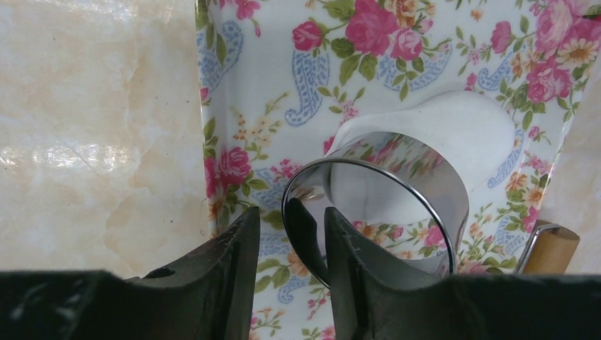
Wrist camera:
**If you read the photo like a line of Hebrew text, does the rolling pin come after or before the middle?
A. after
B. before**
B.

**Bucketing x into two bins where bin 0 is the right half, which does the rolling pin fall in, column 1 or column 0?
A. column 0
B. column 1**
A.

